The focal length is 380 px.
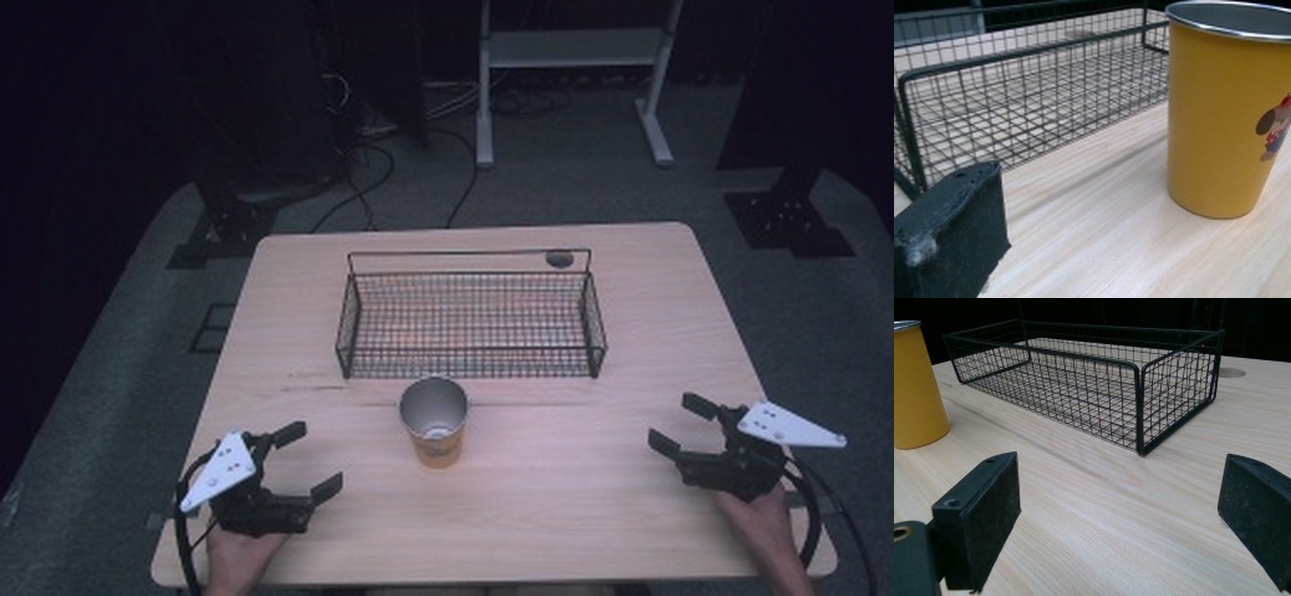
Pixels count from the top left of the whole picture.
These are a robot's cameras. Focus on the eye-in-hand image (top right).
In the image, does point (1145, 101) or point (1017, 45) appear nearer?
point (1145, 101)

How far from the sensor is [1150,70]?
44.5 cm

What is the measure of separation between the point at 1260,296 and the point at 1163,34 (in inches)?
19.66

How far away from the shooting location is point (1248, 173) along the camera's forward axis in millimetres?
198

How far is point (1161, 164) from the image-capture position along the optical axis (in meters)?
0.273

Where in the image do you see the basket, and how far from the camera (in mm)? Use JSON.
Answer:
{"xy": [980, 83], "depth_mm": 405}

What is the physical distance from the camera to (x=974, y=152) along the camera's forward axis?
28.6 cm

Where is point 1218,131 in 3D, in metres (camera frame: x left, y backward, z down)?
(-0.064, -0.186, -0.009)

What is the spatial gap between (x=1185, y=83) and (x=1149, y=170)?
0.308 feet

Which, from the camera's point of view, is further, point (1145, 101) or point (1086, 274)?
point (1145, 101)

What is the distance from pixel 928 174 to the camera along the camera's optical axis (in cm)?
26.0

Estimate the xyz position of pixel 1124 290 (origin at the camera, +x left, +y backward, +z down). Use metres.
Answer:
(-0.016, -0.179, 0.067)

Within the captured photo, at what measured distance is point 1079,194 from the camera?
0.801 ft

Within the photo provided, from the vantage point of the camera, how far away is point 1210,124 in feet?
0.611

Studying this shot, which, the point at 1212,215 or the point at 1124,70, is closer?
the point at 1212,215

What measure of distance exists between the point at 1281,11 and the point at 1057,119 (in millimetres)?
193

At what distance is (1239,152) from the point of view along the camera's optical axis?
0.189 meters

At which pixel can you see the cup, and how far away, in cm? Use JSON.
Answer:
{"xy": [1237, 108], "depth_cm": 17.5}
